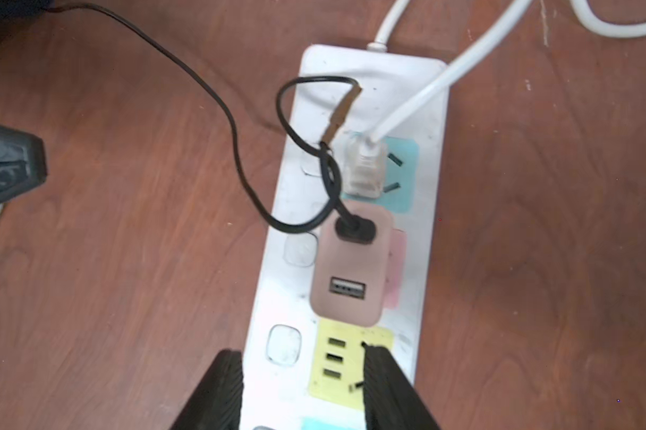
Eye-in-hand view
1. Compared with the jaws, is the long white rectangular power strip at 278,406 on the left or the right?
Left.
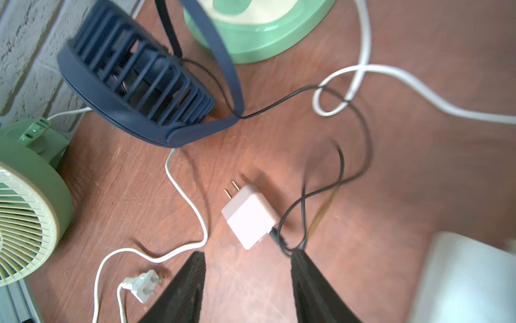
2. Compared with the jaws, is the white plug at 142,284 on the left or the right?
Left.
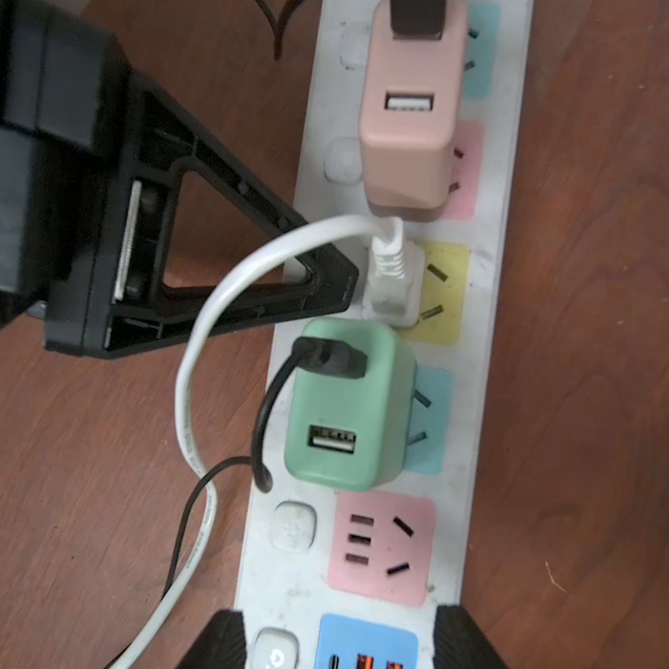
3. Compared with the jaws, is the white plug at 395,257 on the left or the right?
Right.
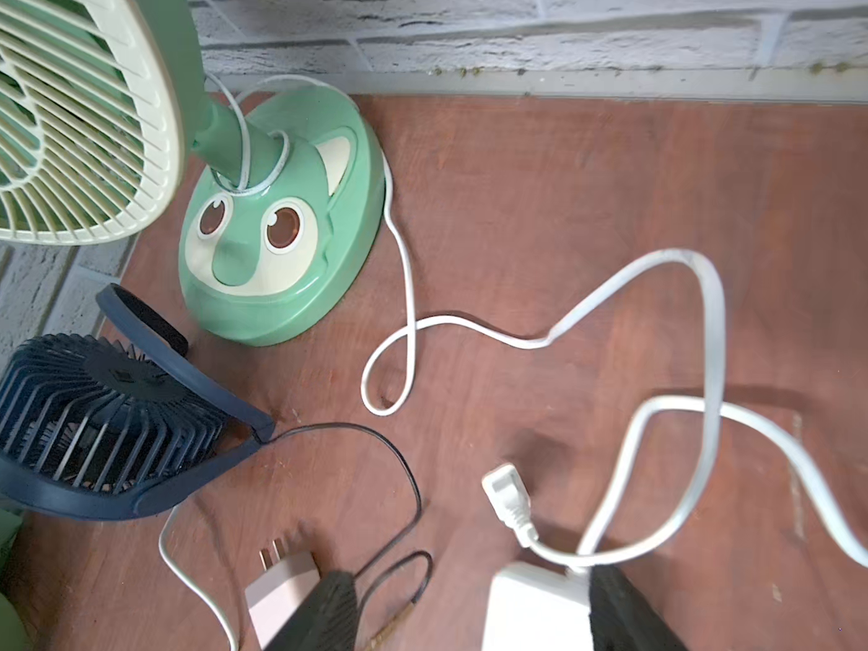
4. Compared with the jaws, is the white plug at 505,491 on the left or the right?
Right.
